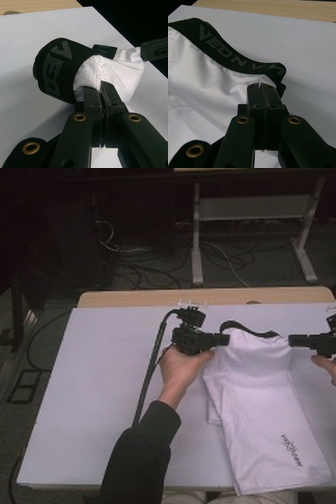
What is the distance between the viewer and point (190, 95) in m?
0.139

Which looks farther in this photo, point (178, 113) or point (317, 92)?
point (178, 113)

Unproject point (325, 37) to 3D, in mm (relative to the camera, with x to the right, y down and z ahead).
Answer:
(123, -79, 262)

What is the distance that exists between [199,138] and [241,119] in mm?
176

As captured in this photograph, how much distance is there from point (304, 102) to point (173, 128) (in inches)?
8.00

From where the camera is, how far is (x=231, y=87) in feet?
0.421

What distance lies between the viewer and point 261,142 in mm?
77

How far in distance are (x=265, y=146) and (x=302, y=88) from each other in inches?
6.09

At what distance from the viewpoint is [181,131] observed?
0.232 m

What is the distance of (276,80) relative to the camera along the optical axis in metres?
0.145

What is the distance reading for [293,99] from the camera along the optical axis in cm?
21.0

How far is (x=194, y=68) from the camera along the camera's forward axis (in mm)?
145

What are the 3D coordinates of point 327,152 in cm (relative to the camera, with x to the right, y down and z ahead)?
(2.6, 2.3, 5.2)

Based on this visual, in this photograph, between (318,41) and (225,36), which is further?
(225,36)

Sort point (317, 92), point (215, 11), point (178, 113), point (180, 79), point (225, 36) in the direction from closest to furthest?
point (180, 79) → point (317, 92) → point (178, 113) → point (225, 36) → point (215, 11)

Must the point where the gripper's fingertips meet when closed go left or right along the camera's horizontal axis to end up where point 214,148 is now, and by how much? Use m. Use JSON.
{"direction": "left", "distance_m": 0.017}

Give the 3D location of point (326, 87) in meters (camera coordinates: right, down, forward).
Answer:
(0.099, 0.005, 0.207)

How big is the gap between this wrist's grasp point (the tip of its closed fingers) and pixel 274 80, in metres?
0.035

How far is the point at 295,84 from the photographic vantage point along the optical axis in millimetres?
224

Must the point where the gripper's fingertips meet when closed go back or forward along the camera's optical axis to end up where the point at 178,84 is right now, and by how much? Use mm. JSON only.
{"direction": "forward", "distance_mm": 34}

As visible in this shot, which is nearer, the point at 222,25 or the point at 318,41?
the point at 318,41

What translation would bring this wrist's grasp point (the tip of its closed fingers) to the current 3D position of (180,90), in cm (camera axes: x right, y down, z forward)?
(-7.5, -0.1, 3.6)

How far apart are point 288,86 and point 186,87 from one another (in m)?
0.143

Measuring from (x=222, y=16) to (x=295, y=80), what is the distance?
30.0 centimetres

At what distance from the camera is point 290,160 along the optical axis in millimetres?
62

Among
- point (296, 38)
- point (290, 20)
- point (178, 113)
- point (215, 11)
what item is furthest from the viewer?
point (215, 11)

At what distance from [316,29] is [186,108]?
0.270 meters
